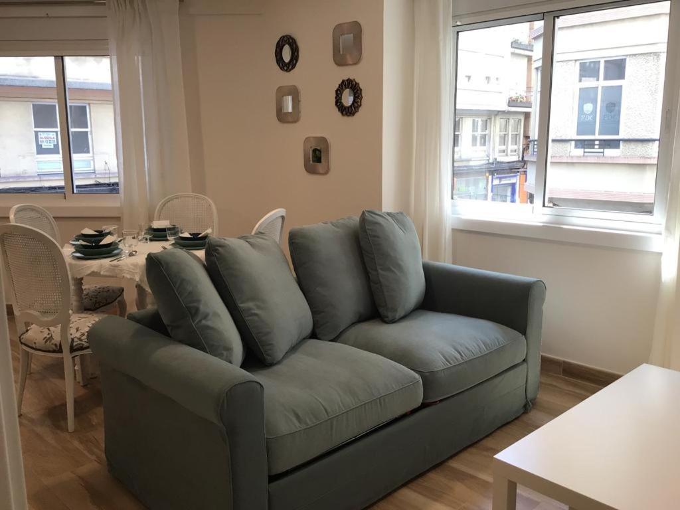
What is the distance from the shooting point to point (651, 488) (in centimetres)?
161

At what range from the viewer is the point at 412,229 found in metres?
3.17

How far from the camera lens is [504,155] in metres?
3.77

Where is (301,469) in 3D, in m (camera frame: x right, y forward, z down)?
(-0.13, 1.98, 0.70)

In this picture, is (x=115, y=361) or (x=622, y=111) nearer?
(x=115, y=361)

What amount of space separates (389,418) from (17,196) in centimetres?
401

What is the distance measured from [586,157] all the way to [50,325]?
290 cm

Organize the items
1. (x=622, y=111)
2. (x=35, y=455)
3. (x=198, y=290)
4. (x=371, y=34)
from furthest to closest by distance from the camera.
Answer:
(x=371, y=34) → (x=622, y=111) → (x=35, y=455) → (x=198, y=290)

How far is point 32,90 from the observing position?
481cm

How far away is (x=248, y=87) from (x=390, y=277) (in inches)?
97.2

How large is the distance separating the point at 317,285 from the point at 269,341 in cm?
46

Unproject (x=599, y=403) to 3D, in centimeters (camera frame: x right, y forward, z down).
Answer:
(90, 211, 51)

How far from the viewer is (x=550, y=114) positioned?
11.4 feet

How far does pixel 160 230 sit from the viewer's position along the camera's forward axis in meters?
3.62

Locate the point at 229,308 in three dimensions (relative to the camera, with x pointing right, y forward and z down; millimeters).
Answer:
(-421, 2318, 204)

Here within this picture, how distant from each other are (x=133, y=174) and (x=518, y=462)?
365 cm

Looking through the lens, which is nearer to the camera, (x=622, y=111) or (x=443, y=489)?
(x=443, y=489)

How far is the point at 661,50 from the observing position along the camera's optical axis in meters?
3.03

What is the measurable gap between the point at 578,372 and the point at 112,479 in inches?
97.0

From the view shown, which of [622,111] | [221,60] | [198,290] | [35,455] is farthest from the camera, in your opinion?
[221,60]

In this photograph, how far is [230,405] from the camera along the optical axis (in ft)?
5.66

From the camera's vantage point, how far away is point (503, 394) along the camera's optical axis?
2.78 m

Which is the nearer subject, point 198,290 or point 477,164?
point 198,290
